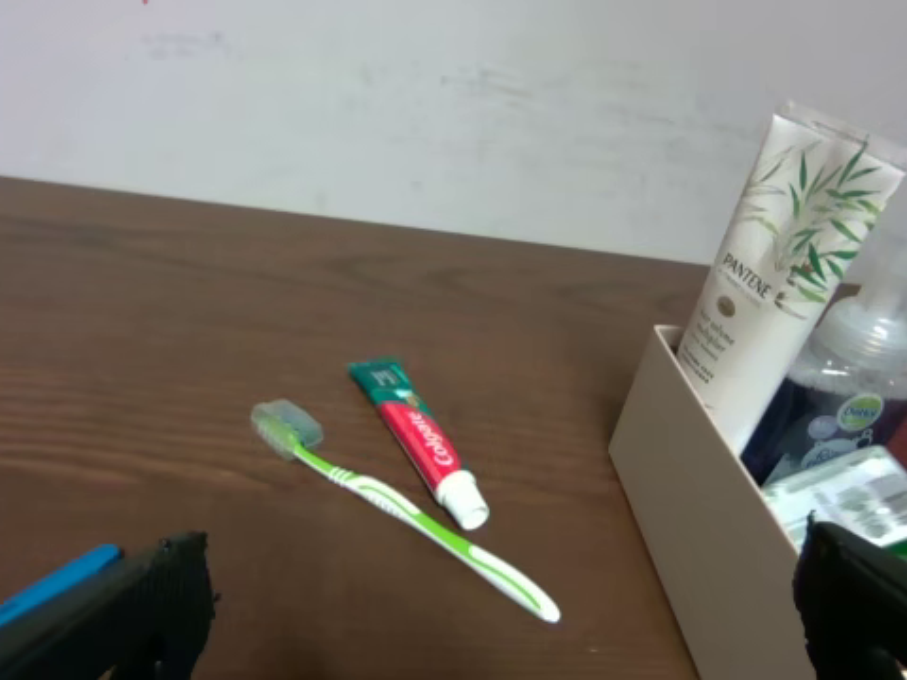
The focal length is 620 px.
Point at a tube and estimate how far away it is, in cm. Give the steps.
Location: (830, 170)
Opposite edges: (695, 388), (850, 126)
Size in the image = √((850 − 695)² + (388 − 126)²) = 304 px
True size ≈ 12.6 cm
Distance = focal length × true size ÷ size in the image = 620 × 12.6 ÷ 304 = 25.7 cm
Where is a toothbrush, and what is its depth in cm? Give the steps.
Location: (288, 427)
Opposite edges: (256, 406), (543, 620)
Size in the image = √((543 − 256)² + (620 − 406)²) = 358 px
True size ≈ 18.2 cm
Distance = focal length × true size ÷ size in the image = 620 × 18.2 ÷ 358 = 31.5 cm
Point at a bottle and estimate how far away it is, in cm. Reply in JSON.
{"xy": [851, 393], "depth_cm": 29.9}
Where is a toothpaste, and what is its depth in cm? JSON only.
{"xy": [380, 376], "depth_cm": 37.9}
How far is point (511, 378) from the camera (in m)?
0.424
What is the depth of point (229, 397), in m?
0.357
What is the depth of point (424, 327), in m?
0.459
